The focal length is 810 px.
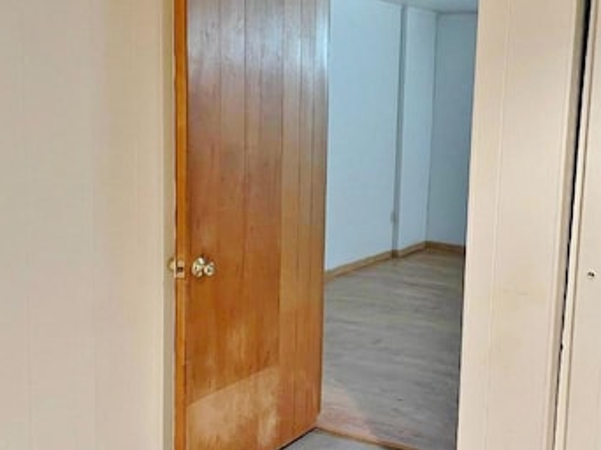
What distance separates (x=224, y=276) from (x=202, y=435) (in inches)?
22.5

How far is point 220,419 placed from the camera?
10.0ft

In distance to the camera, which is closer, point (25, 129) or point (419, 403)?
point (25, 129)

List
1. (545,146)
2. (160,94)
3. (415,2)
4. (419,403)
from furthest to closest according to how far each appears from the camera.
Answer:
(415,2)
(419,403)
(160,94)
(545,146)

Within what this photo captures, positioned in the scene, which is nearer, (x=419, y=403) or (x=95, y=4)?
(x=95, y=4)

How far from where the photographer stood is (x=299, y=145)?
131 inches

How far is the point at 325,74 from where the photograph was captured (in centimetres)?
340

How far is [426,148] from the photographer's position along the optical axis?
7.55m

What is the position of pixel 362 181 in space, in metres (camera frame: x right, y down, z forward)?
(0.51, -0.35, 6.65)

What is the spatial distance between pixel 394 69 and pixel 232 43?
424cm

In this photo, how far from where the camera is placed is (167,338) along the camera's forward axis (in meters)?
2.93

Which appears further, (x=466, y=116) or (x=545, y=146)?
(x=466, y=116)

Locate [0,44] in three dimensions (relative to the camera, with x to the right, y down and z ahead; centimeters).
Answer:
(-81, -49, 223)

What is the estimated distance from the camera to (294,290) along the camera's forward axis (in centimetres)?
343

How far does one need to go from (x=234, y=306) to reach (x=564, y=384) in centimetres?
123

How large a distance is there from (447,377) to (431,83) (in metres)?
3.89

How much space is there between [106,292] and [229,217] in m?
0.53

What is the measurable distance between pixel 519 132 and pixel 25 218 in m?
1.44

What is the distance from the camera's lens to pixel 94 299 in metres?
2.63

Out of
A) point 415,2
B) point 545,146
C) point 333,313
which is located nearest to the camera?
point 545,146

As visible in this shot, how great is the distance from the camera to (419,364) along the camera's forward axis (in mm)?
4491

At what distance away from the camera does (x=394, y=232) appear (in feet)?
23.7

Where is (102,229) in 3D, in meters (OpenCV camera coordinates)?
(-0.62, 0.01, 2.62)
